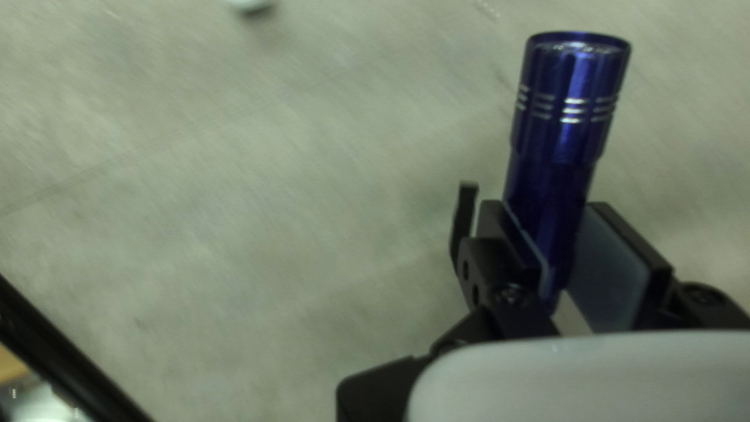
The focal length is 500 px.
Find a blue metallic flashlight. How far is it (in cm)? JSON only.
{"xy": [573, 65], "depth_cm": 11.5}
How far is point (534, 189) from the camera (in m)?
0.135
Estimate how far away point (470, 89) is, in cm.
24.5
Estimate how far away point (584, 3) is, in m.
0.224
